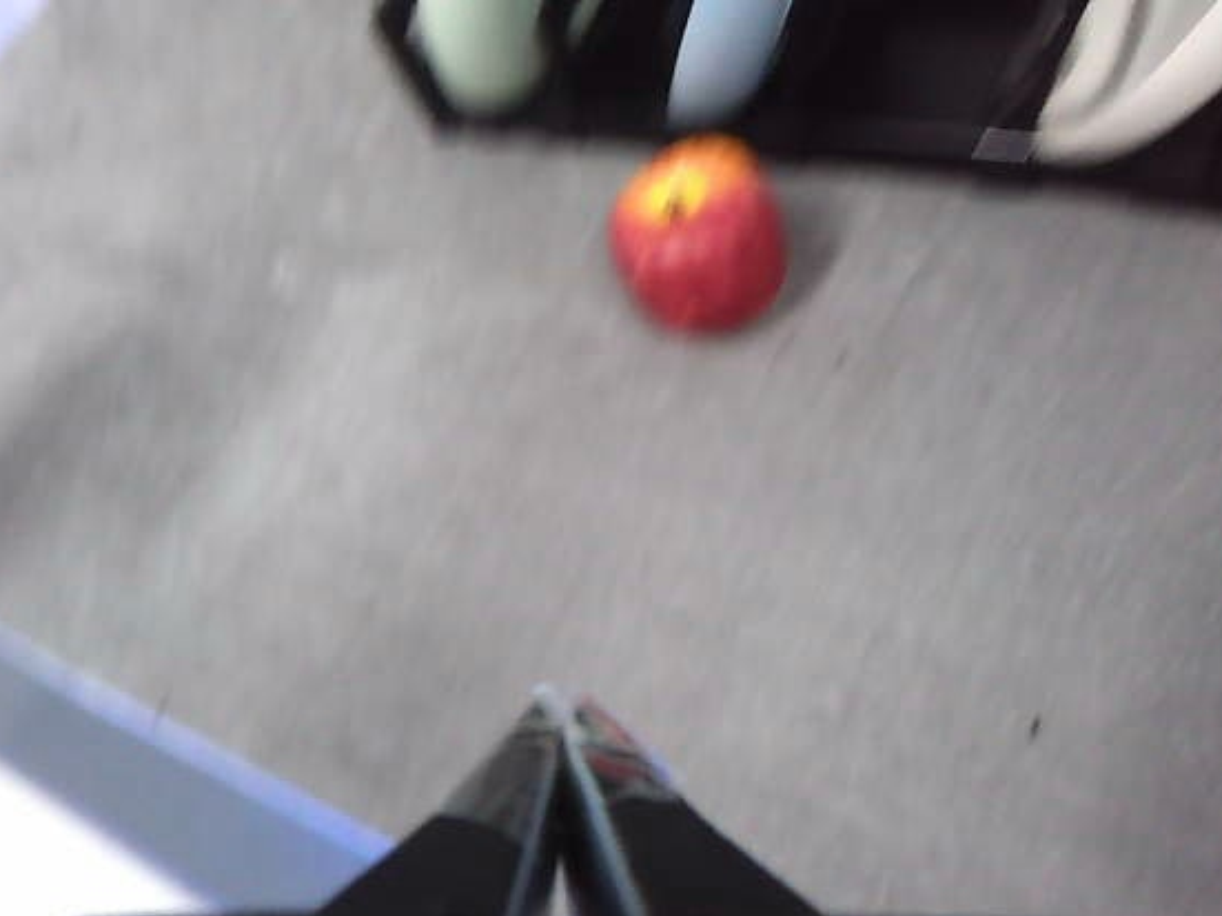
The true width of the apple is 6.5cm.
